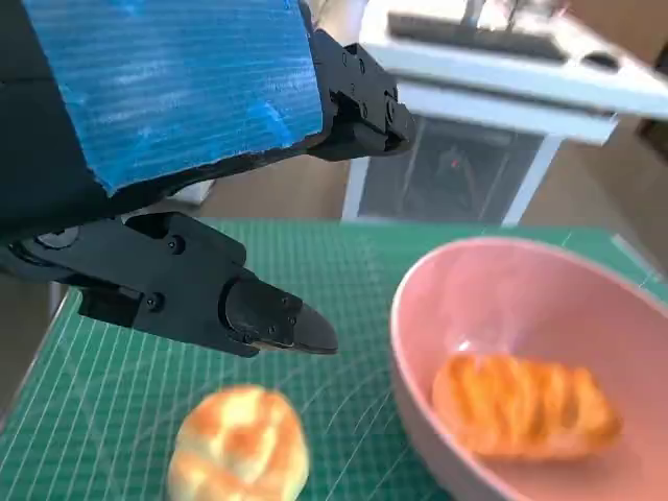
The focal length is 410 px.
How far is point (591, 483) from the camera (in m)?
0.237
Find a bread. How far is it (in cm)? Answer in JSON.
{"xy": [523, 406], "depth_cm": 23.8}
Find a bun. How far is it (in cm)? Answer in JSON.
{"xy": [237, 455], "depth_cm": 20.4}
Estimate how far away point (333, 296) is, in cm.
35.4
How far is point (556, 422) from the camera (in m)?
0.236
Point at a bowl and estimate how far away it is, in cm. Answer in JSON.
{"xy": [459, 304], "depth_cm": 29.9}
